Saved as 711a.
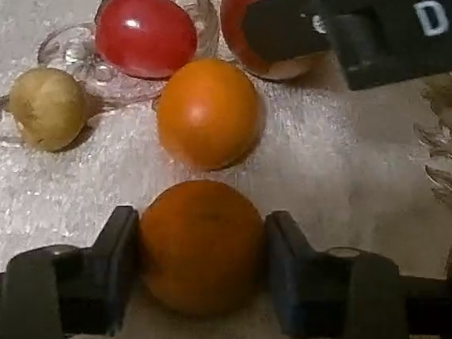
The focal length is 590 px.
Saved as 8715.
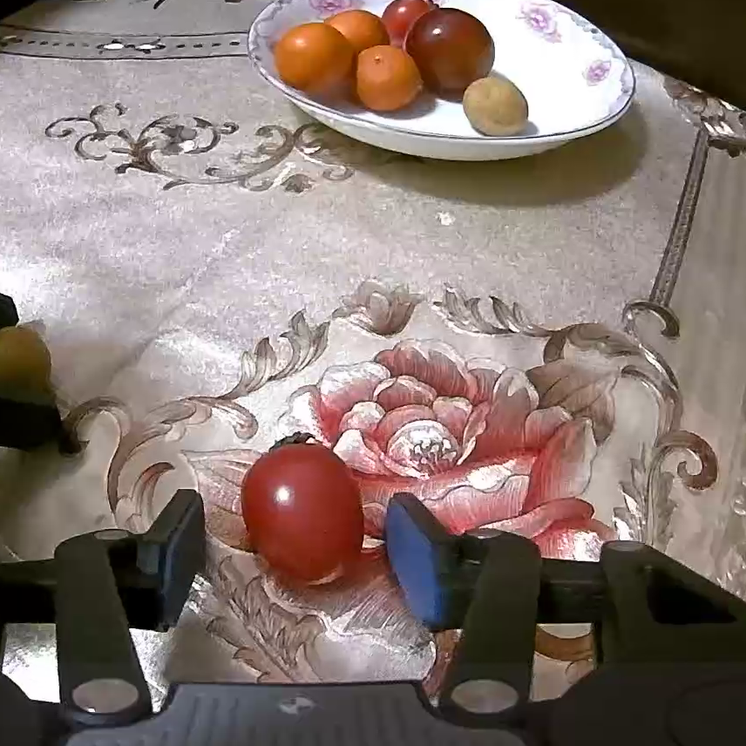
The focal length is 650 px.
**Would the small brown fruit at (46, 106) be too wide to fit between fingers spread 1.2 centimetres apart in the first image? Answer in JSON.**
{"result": true}

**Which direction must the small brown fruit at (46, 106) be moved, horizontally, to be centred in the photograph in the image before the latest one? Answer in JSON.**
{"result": "right"}

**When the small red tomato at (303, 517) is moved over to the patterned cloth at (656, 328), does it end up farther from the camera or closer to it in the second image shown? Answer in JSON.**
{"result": "farther"}

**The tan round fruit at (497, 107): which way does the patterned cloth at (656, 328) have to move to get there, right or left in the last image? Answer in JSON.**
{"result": "left"}

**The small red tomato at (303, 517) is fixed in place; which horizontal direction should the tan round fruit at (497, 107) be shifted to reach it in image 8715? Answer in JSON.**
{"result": "left"}

